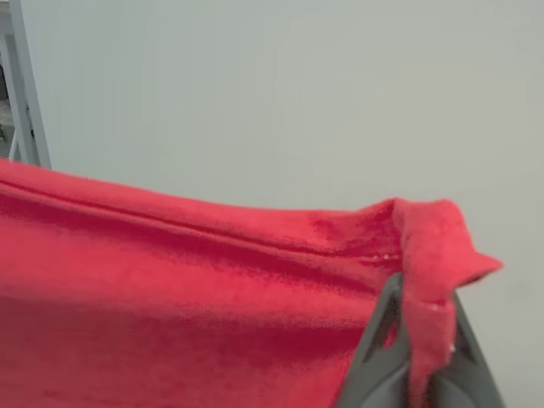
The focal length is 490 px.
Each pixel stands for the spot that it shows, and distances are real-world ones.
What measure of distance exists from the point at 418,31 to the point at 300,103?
143 mm

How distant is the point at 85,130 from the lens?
683 millimetres

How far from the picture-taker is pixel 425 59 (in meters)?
0.435

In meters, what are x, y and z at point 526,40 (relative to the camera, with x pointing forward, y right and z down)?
(0.380, 0.210, -0.140)

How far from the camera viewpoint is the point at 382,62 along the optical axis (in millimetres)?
458

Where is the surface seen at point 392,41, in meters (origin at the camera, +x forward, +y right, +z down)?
(0.446, 0.110, -0.150)

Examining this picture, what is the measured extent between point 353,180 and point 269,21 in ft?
0.576

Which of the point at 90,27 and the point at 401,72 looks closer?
the point at 401,72

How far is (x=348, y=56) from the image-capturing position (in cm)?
47.5

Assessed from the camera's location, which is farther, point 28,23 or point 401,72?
point 28,23

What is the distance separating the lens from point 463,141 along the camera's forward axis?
0.438 m

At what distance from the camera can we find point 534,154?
1.325ft

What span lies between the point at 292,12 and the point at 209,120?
157mm

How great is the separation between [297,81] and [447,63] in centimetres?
15.6

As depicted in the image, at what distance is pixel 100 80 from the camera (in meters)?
0.642

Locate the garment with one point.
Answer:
(68, 354)

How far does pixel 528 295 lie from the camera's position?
446mm
